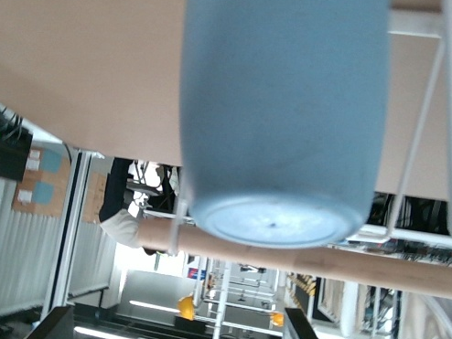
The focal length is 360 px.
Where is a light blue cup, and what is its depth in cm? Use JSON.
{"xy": [285, 109], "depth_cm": 10.3}
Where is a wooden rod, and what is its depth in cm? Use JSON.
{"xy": [361, 269], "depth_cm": 15.0}
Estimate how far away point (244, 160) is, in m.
0.104
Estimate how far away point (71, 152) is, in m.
0.936
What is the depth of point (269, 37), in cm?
10.8
